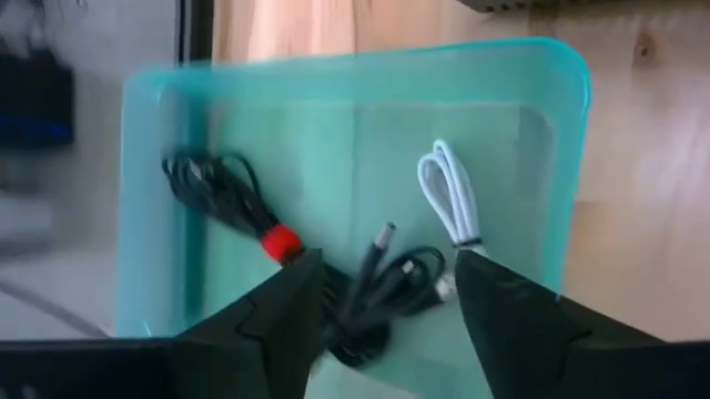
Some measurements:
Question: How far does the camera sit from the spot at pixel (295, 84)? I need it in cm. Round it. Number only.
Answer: 23

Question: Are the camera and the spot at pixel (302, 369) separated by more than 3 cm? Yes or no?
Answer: Yes

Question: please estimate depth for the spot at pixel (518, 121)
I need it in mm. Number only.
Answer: 174

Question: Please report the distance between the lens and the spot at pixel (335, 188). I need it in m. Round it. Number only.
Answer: 0.23

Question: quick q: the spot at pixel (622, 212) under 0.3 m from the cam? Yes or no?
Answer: Yes

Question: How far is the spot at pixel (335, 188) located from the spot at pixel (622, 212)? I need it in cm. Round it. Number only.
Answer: 15

